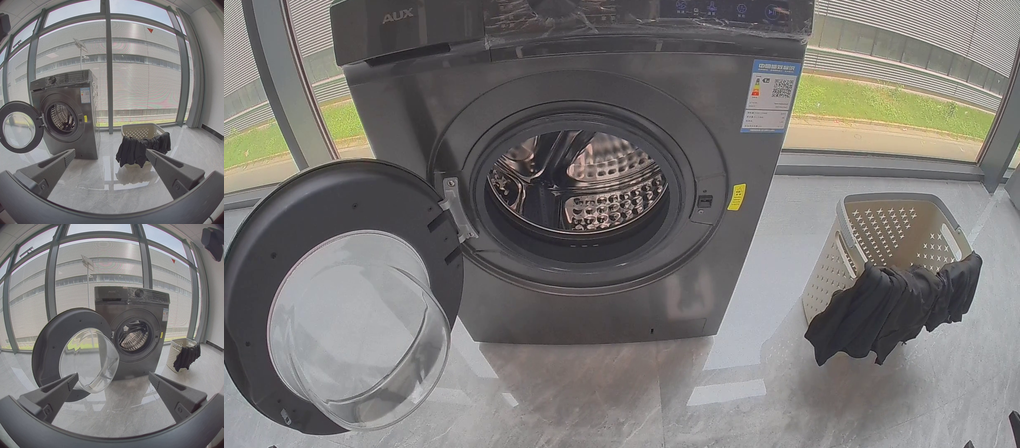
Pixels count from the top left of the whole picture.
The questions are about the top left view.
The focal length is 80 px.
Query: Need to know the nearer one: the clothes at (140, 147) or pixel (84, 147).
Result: the clothes at (140, 147)
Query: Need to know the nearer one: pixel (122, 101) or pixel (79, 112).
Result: pixel (79, 112)
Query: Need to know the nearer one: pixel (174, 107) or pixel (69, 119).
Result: pixel (69, 119)
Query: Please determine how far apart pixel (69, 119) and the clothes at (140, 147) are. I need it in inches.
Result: about 24.7 inches
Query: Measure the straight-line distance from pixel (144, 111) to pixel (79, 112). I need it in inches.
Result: about 43.6 inches
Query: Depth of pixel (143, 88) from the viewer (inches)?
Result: about 45.6 inches
